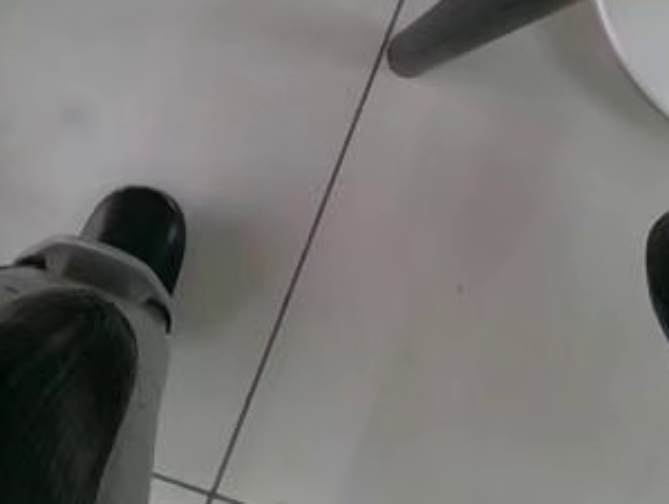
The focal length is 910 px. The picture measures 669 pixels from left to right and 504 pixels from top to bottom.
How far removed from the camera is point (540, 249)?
0.62m

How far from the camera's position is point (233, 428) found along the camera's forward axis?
617 mm

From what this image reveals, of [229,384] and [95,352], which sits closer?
[95,352]

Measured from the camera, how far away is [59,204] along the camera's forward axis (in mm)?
590

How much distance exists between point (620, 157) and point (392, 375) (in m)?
0.21

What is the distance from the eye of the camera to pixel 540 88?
23.82 inches

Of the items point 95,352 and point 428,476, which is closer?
point 95,352

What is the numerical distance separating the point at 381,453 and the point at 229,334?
0.13 metres

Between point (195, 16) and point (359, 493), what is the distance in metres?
0.34

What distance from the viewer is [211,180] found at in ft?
1.96

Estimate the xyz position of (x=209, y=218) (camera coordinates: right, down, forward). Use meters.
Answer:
(-0.083, -0.023, 0.600)

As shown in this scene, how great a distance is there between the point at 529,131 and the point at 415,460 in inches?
9.40

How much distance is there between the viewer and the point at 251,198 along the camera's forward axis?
602 mm

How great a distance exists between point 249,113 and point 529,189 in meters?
0.20

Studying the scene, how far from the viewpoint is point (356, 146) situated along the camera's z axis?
60.4 cm

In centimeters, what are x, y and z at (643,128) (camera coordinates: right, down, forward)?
(20.8, -8.3, 61.1)

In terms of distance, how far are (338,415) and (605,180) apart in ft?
0.79

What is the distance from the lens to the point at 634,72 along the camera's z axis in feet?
1.85

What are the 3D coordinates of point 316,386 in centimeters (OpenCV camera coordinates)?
(-1.2, 9.1, 62.0)

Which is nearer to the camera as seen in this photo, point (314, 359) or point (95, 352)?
point (95, 352)

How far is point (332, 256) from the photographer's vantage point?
2.005 ft
